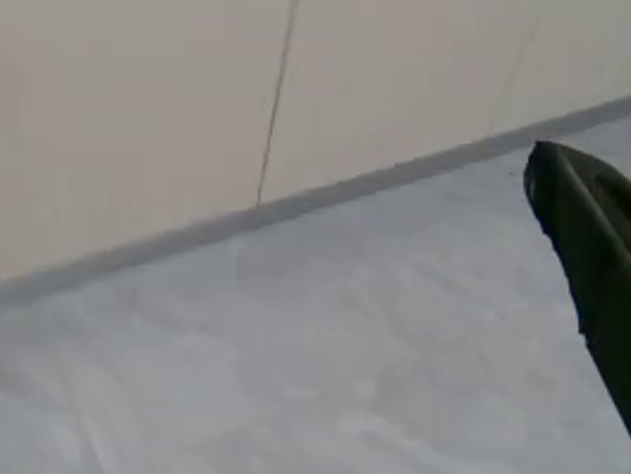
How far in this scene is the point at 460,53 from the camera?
1.127 m

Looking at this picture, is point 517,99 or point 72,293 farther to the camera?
point 517,99

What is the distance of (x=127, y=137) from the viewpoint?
880 mm

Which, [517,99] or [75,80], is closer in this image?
[75,80]

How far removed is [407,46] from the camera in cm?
105.3

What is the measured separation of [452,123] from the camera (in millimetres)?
1251

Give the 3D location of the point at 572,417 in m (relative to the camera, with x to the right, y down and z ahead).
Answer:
(0.312, 0.224, 1.064)

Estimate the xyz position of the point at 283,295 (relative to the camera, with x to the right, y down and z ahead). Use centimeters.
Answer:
(-4.9, 7.9, 108.2)

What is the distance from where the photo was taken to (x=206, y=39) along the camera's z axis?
0.844 m

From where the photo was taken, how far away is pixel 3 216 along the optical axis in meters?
0.850

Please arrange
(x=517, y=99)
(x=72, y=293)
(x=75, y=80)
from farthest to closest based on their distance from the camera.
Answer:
(x=517, y=99) → (x=72, y=293) → (x=75, y=80)

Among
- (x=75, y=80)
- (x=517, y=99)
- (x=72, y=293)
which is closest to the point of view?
(x=75, y=80)

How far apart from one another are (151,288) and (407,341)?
0.344 metres

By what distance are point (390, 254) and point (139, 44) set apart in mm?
530

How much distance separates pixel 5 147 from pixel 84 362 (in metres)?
0.299

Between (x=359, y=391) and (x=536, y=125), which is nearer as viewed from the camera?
(x=359, y=391)

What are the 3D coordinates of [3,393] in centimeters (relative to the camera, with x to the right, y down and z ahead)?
(-36.9, 18.7, 88.9)

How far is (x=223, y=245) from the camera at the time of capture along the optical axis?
3.660ft

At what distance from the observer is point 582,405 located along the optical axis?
108.2 cm

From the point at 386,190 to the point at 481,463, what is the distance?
0.445 meters

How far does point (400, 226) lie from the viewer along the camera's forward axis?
121.6 centimetres

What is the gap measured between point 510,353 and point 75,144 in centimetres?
63.4

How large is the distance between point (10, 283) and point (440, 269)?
1.986 feet
